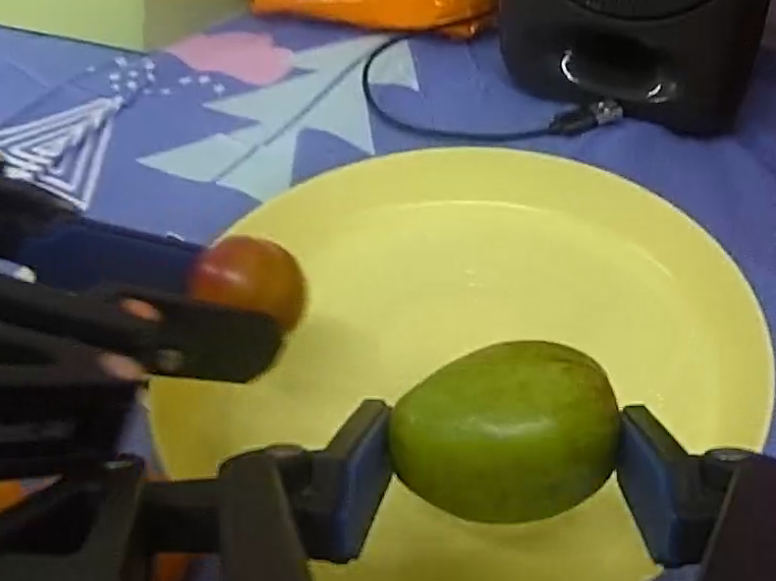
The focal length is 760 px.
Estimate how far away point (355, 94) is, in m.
0.36
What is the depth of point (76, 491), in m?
0.08
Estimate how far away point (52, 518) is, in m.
0.07
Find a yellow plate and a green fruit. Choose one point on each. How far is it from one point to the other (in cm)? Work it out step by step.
Yellow plate: pixel (428, 254), depth ≈ 26.8 cm
Green fruit: pixel (506, 433), depth ≈ 12.4 cm
Difference across the image ≈ 3.7 cm
Depth difference = 26.8 - 12.4 = 14.4 cm
Distance = √(difference across the image² + depth difference²) = √(3.7² + 14.4²) = 14.9 cm
